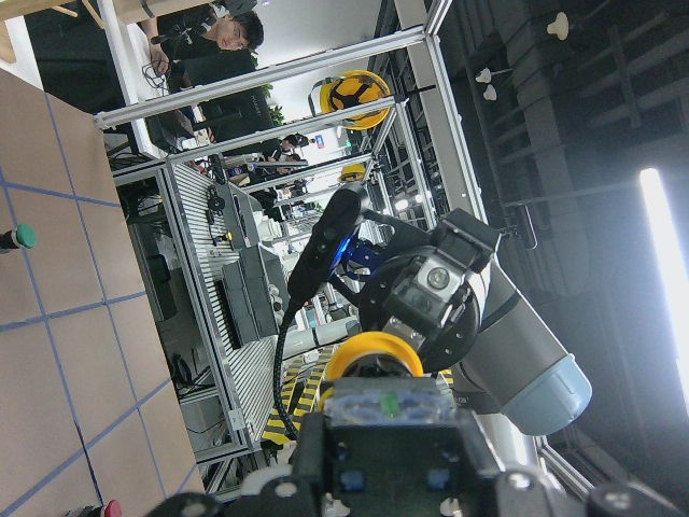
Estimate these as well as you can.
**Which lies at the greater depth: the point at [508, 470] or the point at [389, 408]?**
point at [389, 408]

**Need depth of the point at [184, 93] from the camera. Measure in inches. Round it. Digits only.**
53

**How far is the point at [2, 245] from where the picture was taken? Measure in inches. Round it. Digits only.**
29

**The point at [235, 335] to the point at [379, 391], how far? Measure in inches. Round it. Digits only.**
76

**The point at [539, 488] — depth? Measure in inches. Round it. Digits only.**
4

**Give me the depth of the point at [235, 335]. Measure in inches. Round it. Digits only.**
79

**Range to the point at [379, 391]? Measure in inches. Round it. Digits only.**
6

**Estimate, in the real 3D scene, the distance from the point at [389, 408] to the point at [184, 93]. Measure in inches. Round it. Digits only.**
55

